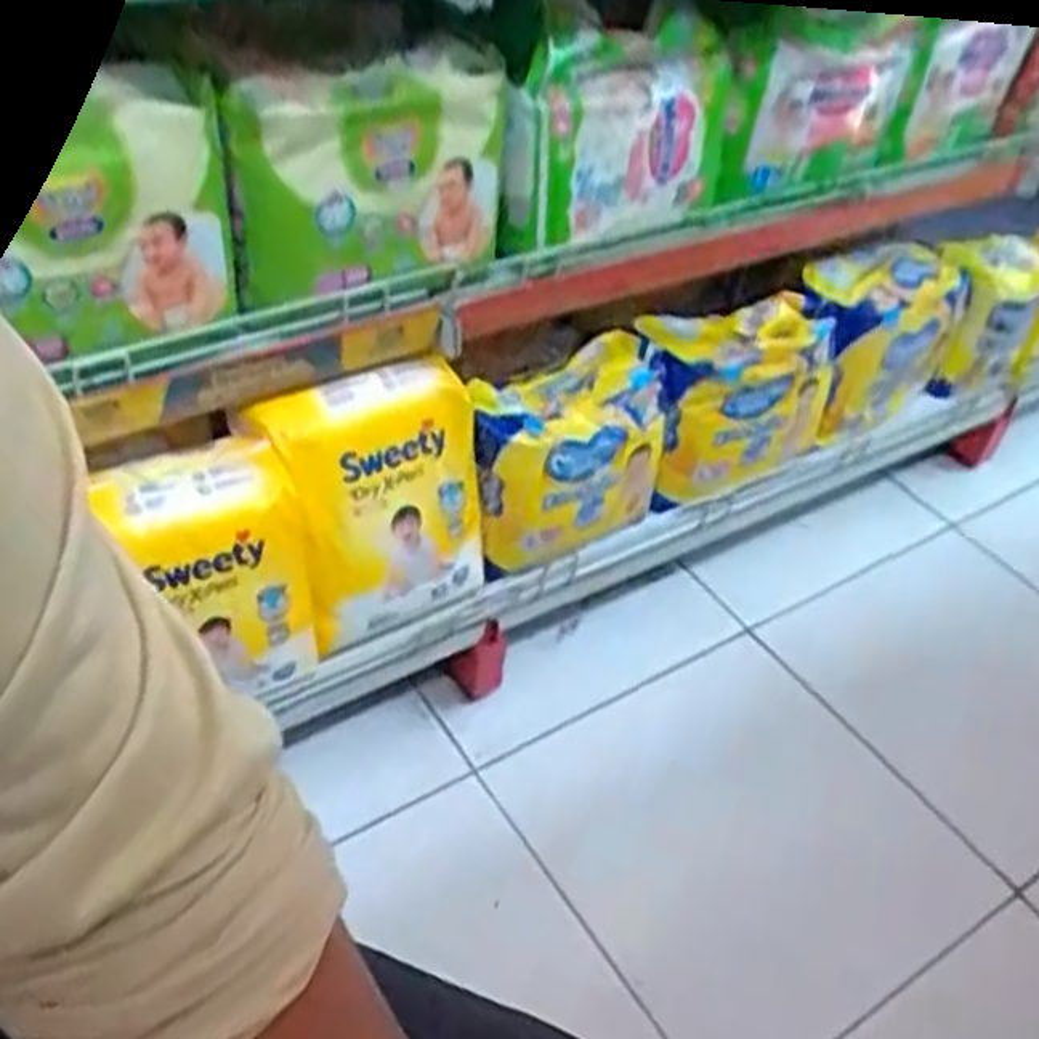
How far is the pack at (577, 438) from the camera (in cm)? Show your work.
Edge pixels: (630, 332), (488, 574)
Actual span ~ 28.4 cm
Apparent span = sqrt((630 - 488)**2 + (574 - 332)**2) = 281 px
Focal length ~ 1030 px
Distance from the camera = focal length * actual span / apparent span = 1030 * 28.4 / 281 = 104.1 cm
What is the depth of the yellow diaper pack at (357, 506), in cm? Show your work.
Edge pixels: (334, 380), (424, 612)
Actual span ~ 22.6 cm
Apparent span = sqrt((424 - 334)**2 + (612 - 380)**2) = 249 px
Distance from the camera = focal length * actual span / apparent span = 1030 * 22.6 / 249 = 93.5 cm
